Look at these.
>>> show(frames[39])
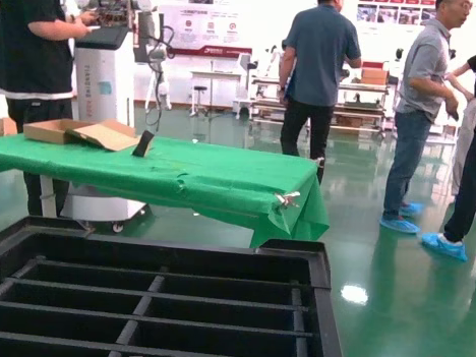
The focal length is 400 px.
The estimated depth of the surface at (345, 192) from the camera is 3.5 m.
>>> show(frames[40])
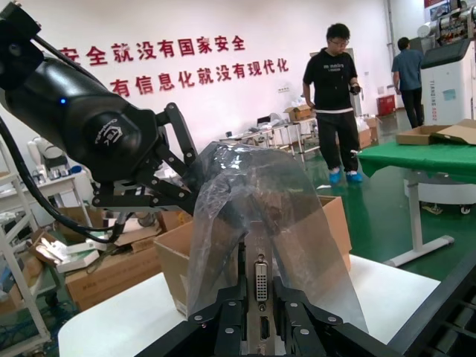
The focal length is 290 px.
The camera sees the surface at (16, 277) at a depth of 1.5 m.
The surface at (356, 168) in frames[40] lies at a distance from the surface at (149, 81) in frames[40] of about 3.8 m.
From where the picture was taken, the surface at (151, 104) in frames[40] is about 5.2 m away.
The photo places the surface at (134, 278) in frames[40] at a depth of 1.8 m.
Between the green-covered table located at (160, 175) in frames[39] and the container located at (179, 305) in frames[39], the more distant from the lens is the green-covered table.
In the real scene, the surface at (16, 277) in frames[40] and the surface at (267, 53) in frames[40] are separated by 6.0 m, point to point.
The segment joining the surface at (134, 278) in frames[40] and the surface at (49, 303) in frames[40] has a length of 1.0 m.
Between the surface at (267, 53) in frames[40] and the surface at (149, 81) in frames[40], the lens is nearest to the surface at (149, 81) in frames[40].
